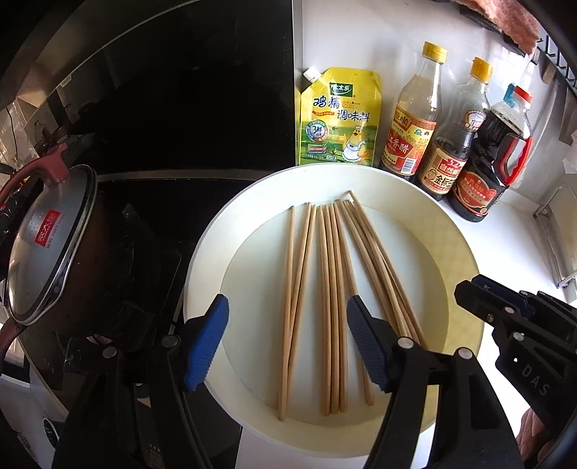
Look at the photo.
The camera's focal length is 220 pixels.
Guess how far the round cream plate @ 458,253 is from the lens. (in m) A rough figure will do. 0.19 m
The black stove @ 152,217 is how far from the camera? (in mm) 310 mm
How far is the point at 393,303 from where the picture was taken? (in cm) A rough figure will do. 20 cm
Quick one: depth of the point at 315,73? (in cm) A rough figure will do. 25 cm
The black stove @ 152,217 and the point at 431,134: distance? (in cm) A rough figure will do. 44 cm
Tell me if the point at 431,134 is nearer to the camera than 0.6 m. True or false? true
